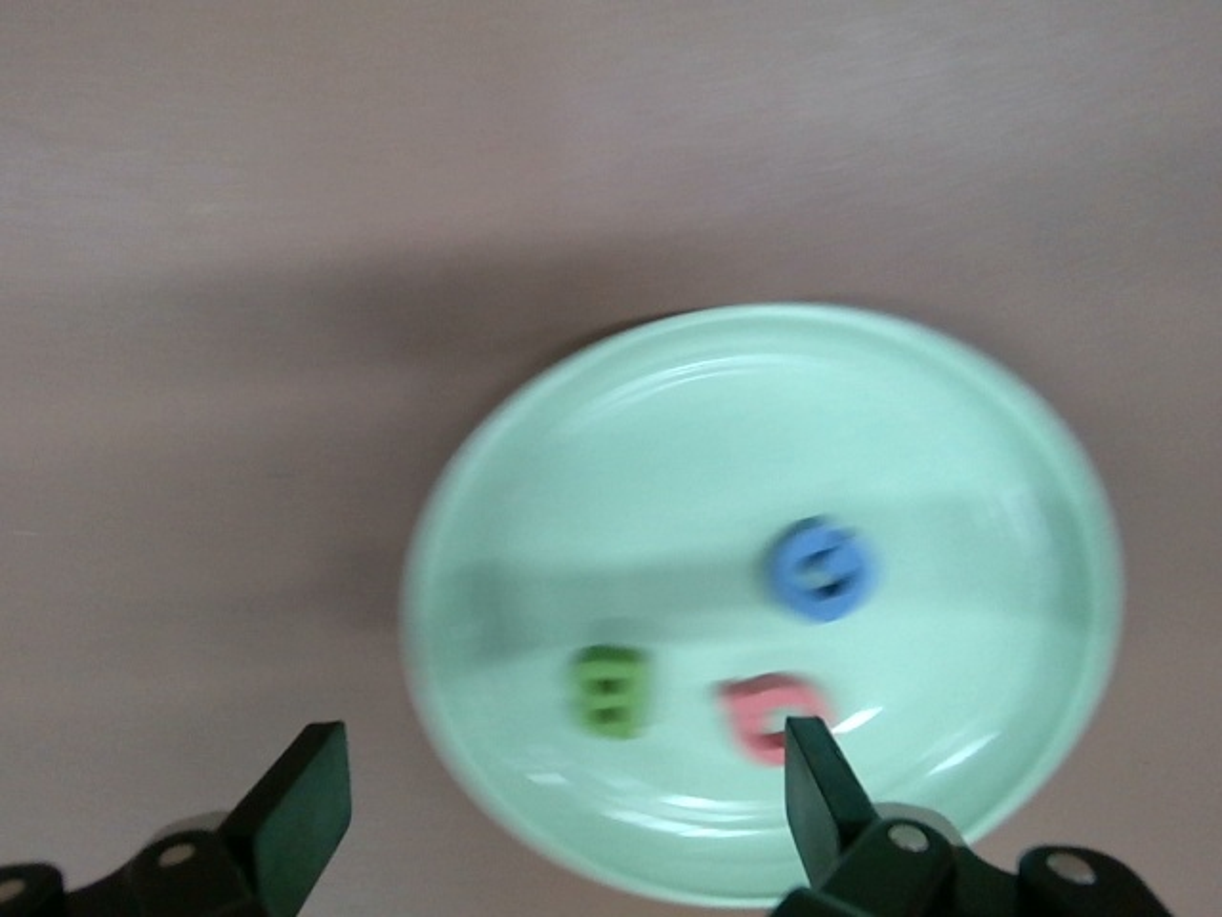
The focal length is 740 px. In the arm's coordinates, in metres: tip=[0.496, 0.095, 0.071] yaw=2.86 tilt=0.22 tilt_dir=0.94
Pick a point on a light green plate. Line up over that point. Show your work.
Light green plate: at (613, 511)
Going straight down, the gripper lands at: (595, 580)
Gap right in the image ~ 0.007 m
Gap up in the image ~ 0.024 m
Image right, in the arm's axes = (cos(yaw), sin(yaw)) = (cos(2.86), sin(2.86)) = (-0.961, 0.278)
Image up, in the arm's axes = (-sin(yaw), cos(yaw)) = (-0.278, -0.961)
Move = gap right * image right + gap up * image up = 0.007 * (-0.961, 0.278) + 0.024 * (-0.278, -0.961) = (-0.013, -0.021) m
Goal = tip + move = (0.496, 0.095) + (-0.013, -0.021) = (0.483, 0.074) m
Length of the move = sqrt((-0.013)**2 + (-0.021)**2) = 0.025 m
Lined up before moving (within 0.02 m)? 0.025 >= 0.02, so no
